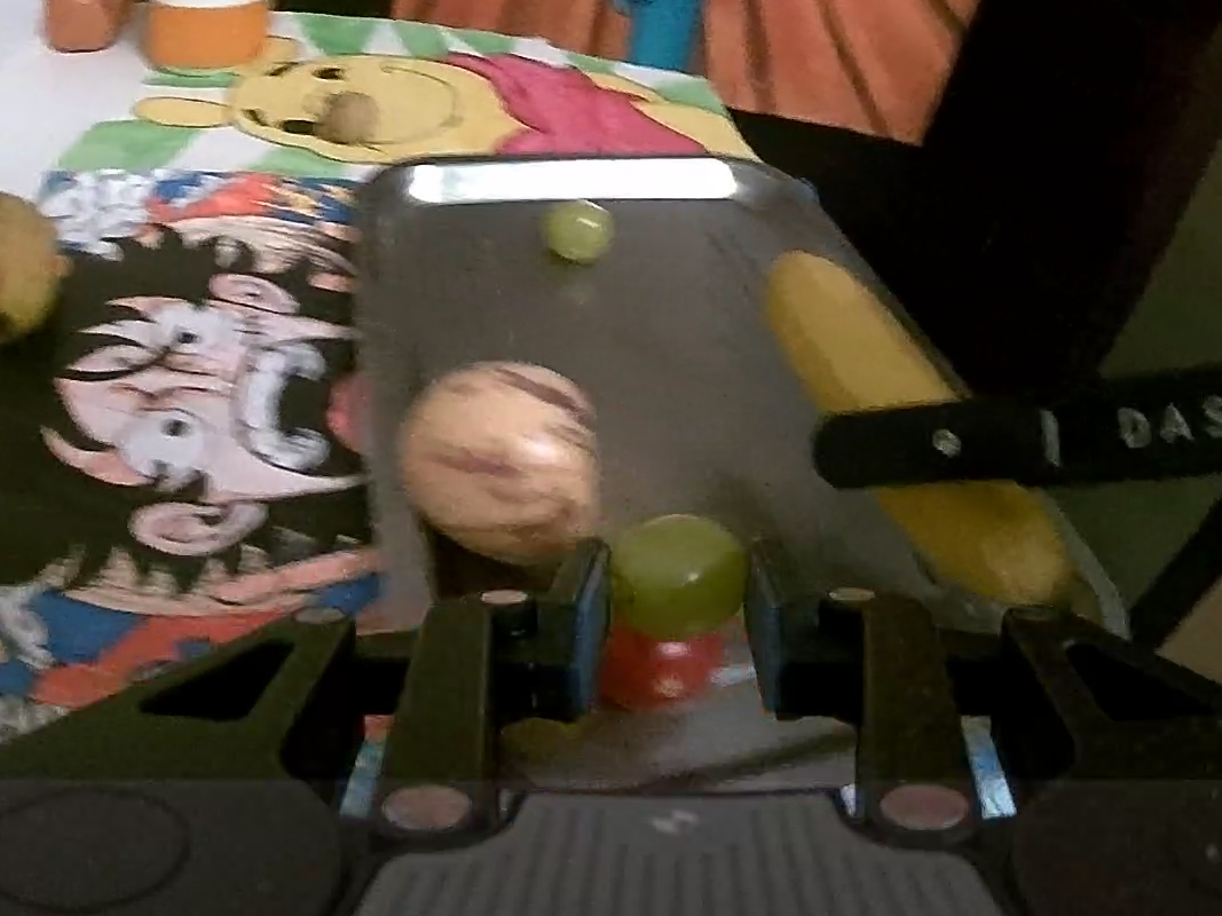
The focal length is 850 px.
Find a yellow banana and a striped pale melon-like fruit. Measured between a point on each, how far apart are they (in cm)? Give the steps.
Yellow banana: pixel (852, 353), depth ≈ 22.3 cm
Striped pale melon-like fruit: pixel (503, 462), depth ≈ 19.1 cm
Gap in the image plane ≈ 9.0 cm
Depth gap = 22.3 - 19.1 = 3.2 cm
Distance = √(gap in the image plane² + depth gap²) = √(9.0² + 3.2²) = 9.6 cm
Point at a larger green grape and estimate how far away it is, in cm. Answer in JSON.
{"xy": [680, 559], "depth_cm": 13.9}
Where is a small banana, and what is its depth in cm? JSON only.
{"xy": [16, 261], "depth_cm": 22.3}
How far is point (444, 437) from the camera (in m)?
0.194
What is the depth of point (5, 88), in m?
0.370
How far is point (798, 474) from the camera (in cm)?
27.1
